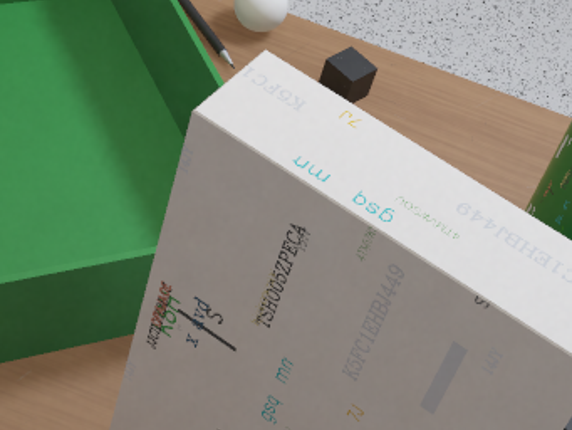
The estimated depth of the block at (348, 74) from the camera is 103.3cm.
Along the camera's viewing axis, the pen at (202, 24) is 106.4cm out.
From where the picture was taken, the box at (344, 358) is about 61.2cm away.
The segment joining point (442, 402) and the pen at (202, 24) has a length of 53.1cm.
Between point (146, 358) and point (485, 103), the one more in the foreground is point (146, 358).
The distance separating the box at (344, 358) and the block at (348, 74) is roughly 45.0cm.
